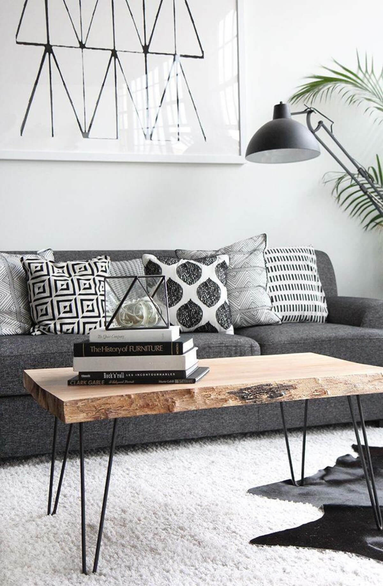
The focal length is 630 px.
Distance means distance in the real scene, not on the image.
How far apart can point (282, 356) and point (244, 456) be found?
0.56 m

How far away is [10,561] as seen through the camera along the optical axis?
1.53 metres

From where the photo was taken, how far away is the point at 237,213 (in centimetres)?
361

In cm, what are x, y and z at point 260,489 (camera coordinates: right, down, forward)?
(22, 62, 198)

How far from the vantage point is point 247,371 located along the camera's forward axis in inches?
65.3

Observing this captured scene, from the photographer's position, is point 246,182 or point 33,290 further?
point 246,182

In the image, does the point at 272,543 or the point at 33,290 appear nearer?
the point at 272,543

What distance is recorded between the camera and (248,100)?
11.8ft

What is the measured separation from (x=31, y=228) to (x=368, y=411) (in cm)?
190

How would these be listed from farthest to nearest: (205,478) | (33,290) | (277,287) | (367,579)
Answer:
(277,287) > (33,290) > (205,478) > (367,579)

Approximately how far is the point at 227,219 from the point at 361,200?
2.67 ft

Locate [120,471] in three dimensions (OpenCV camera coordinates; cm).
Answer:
(-25, 62, 218)

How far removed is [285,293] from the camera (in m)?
3.17

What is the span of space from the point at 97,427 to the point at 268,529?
858 millimetres

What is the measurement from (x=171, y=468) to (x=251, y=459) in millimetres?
303

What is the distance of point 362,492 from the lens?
1.95 meters

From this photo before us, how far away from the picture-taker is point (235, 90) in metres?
3.55

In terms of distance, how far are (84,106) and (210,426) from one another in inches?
72.1

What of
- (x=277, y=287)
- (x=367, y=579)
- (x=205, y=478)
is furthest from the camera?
(x=277, y=287)

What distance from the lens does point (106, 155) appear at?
3.33m

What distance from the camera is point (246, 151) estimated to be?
9.82 feet

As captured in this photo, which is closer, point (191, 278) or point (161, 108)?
point (191, 278)

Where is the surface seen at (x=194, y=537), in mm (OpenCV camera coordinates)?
(8, 639, 1641)
